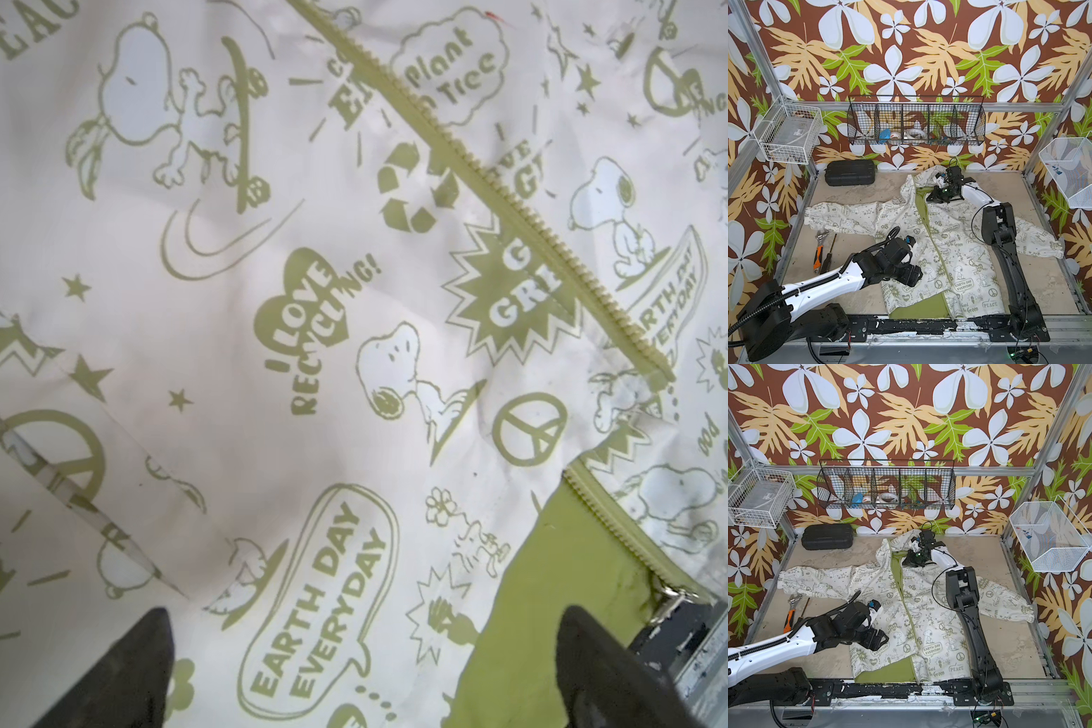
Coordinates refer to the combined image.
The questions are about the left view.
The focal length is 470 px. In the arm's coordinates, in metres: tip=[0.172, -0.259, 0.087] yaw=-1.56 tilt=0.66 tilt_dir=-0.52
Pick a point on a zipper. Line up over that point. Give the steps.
Zipper: at (497, 193)
Spot straight below the gripper: (293, 548)
Gap right in the image ≈ 0.070 m
Gap up in the image ≈ 0.117 m
Image right, in the arm's axes = (cos(yaw), sin(yaw)) = (cos(-1.56), sin(-1.56)) = (0.011, -1.000)
Image up, in the arm's axes = (-sin(yaw), cos(yaw)) = (1.000, 0.011)
Move = gap right × image right + gap up × image up = 0.070 × (0.011, -1.000) + 0.117 × (1.000, 0.011) = (0.118, -0.069) m
Target = tip + move = (0.172, -0.259) + (0.118, -0.069) = (0.290, -0.328) m
Length of the move = √(0.118² + (-0.069)²) = 0.137 m
Already lined up (within 0.02 m)? 0.137 ≥ 0.02, so no
